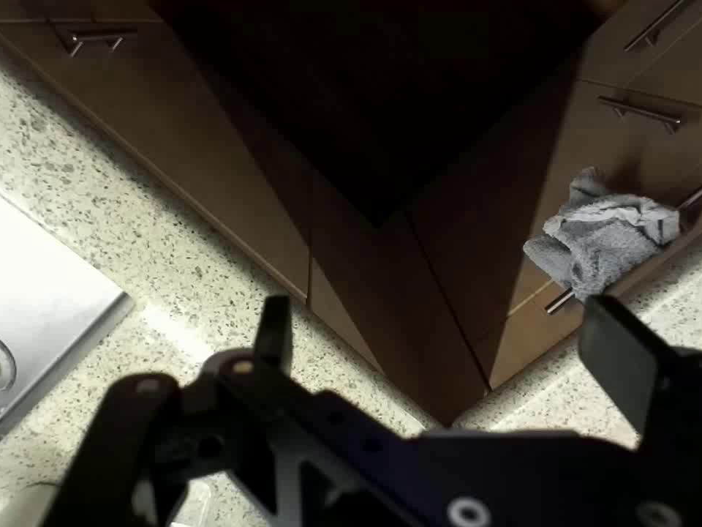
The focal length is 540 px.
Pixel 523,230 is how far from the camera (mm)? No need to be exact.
Approx. 799 mm.

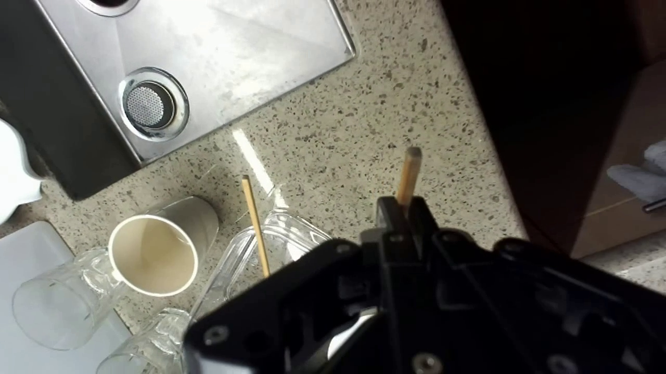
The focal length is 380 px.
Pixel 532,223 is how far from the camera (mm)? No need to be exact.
Approx. 637 mm.

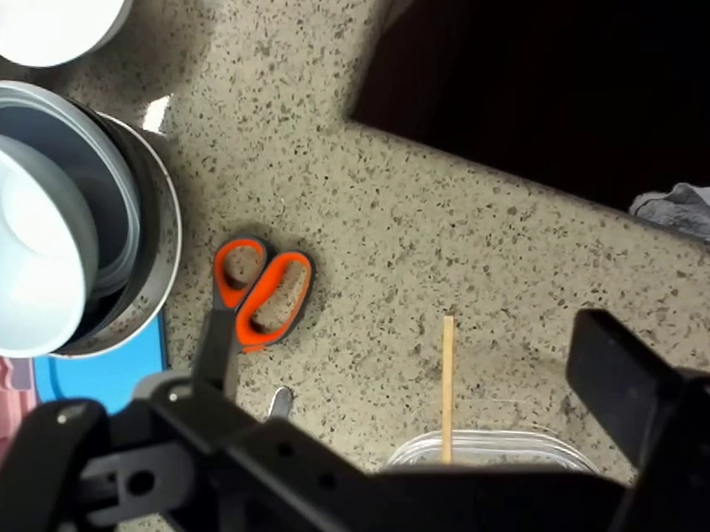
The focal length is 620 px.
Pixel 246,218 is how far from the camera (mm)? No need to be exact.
Approx. 433 mm.

